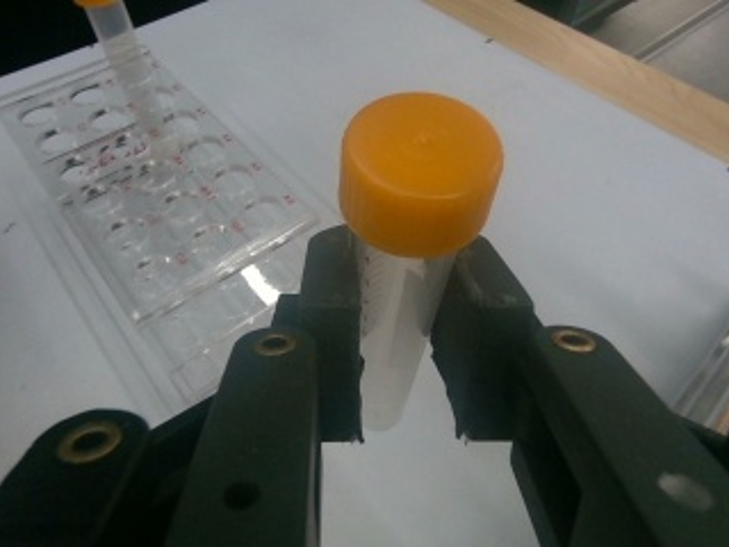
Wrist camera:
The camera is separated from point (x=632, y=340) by 24.3 centimeters.
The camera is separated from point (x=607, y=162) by 31.8 centimeters.
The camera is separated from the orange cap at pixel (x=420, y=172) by 5.4 centimeters.
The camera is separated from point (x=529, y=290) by 26.1 centimeters.
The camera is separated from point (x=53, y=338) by 23.8 centimeters.
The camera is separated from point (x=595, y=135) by 33.4 centimeters.
